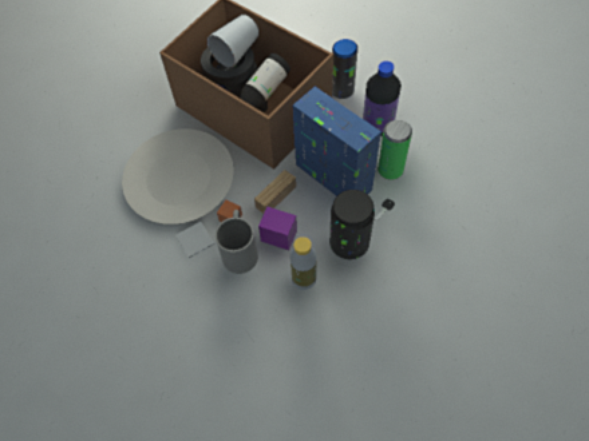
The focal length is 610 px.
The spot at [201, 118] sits 5 feet from the camera.
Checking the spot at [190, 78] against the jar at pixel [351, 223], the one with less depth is the jar at pixel [351, 223].
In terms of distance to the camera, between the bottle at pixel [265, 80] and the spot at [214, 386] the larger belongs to the bottle at pixel [265, 80].
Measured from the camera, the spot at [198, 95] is 4 feet away.
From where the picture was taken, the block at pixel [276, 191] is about 4 feet away.
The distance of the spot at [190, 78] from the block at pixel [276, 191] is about 1 foot.
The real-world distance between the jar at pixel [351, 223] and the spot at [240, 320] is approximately 1 foot.
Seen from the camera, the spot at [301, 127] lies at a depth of 4 feet.
